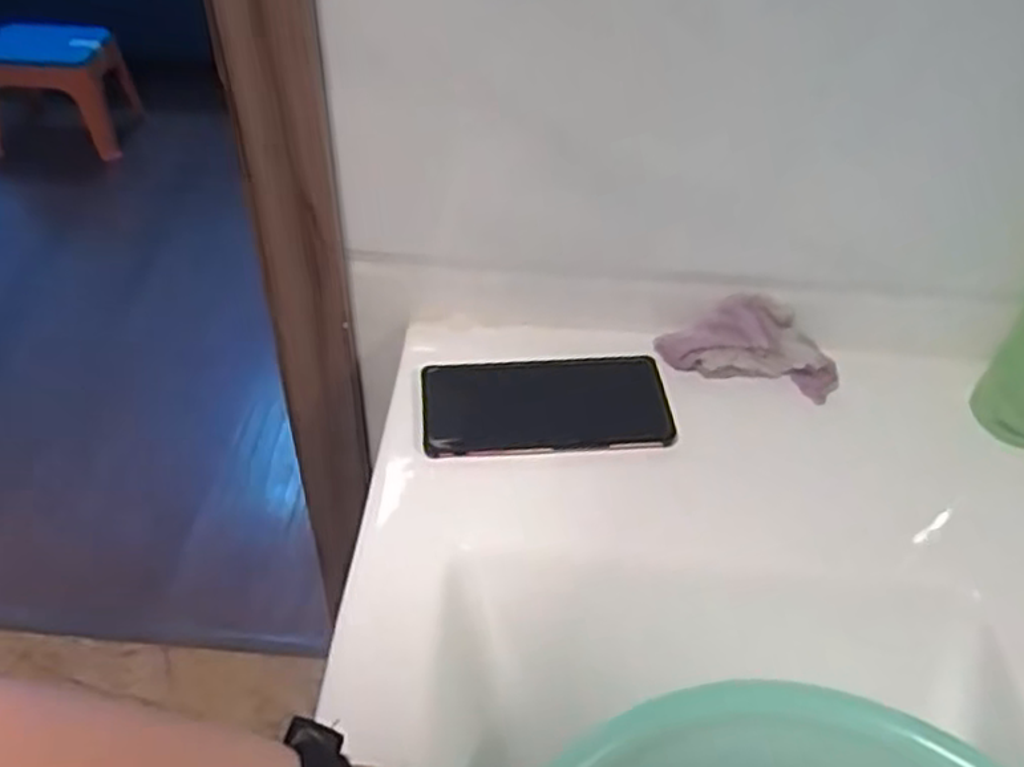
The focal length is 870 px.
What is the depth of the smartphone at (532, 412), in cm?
60.3
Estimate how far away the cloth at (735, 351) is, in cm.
63.7
